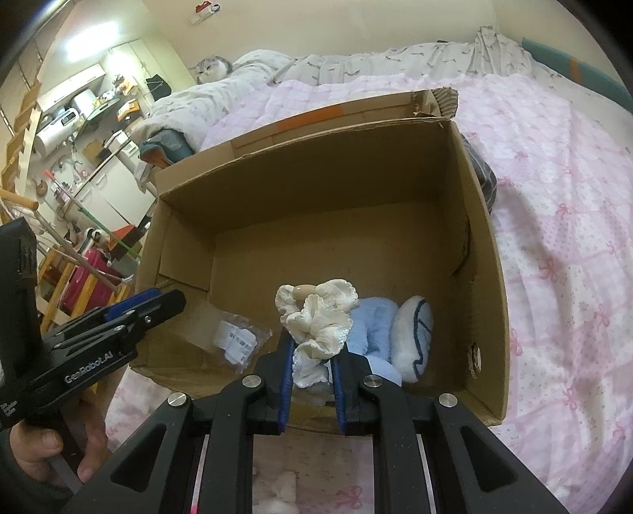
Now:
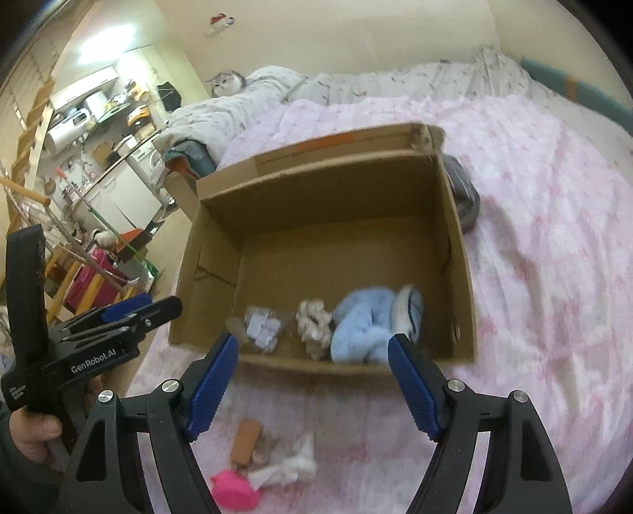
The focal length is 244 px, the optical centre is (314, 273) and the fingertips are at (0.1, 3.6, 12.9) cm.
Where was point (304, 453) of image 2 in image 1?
[283, 496]
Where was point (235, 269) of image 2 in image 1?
[207, 272]
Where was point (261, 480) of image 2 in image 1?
out of view
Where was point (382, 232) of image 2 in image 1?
[378, 223]
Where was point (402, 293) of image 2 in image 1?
[406, 307]
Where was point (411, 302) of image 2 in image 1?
[418, 320]
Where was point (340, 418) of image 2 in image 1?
[326, 459]
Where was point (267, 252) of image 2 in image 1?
[242, 251]
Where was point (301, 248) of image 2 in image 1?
[281, 245]
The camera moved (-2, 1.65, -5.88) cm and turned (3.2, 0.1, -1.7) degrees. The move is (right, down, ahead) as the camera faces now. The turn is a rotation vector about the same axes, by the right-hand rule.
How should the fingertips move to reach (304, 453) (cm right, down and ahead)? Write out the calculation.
In image 1: (283, 496)
Lens distortion: too large to triangulate
Depth ~ 17.9 cm
Right of the camera ~ -1.0 cm
Down from the camera ~ 16.5 cm
From the fingertips = (right, down, depth) - fingertips = (-1.0, 16.5, 17.9) - (0.1, 3.6, 12.9) = (-1.1, 12.9, 5.0) cm
Would closing now pinch that exact spot? no
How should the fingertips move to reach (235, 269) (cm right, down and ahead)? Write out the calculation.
In image 1: (207, 272)
Lens distortion: too large to triangulate
Depth ~ 34.4 cm
Right of the camera ~ -11.6 cm
Down from the camera ~ -0.6 cm
From the fingertips = (right, down, depth) - fingertips = (-11.6, -0.6, 34.4) - (0.1, 3.6, 12.9) = (-11.7, -4.2, 21.5) cm
Would closing now pinch that exact spot? no
